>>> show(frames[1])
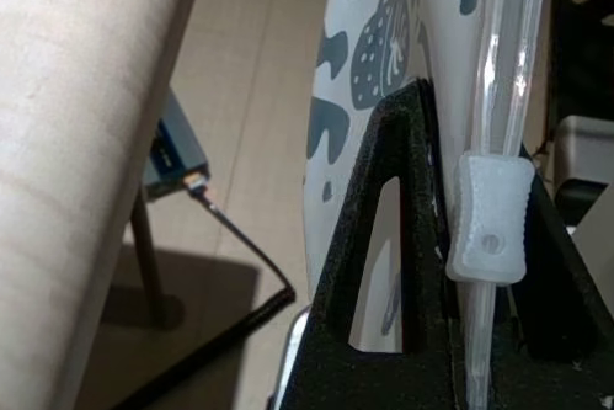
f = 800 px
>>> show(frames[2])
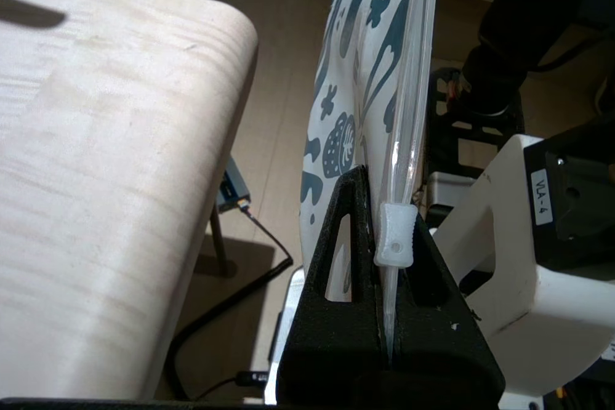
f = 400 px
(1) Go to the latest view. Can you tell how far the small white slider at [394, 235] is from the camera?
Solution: About 0.091 m.
